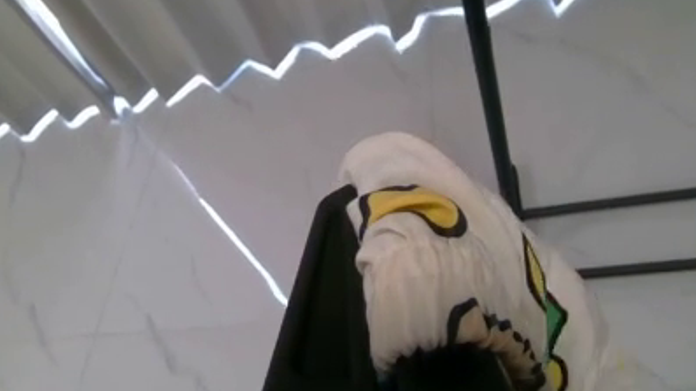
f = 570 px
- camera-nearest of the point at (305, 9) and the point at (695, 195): The point at (695, 195).
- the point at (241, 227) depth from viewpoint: 1.35m.
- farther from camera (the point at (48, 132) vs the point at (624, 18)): The point at (48, 132).
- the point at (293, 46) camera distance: 1.68m.
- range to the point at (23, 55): 1.66m.
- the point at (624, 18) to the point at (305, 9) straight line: 0.79m.
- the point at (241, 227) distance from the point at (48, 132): 0.94m.
